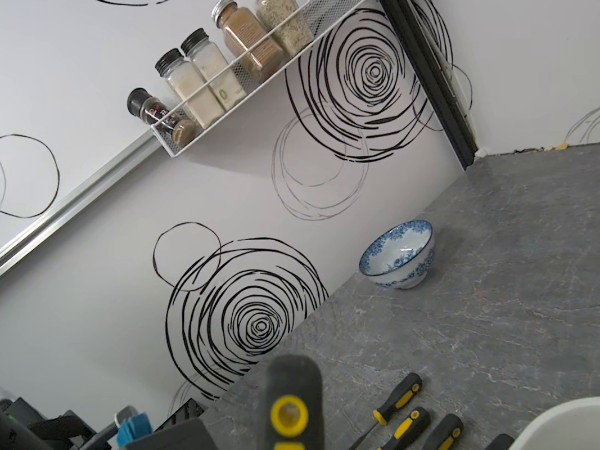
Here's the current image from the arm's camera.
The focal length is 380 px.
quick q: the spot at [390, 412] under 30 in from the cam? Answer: yes
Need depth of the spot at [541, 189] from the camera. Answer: about 558 mm
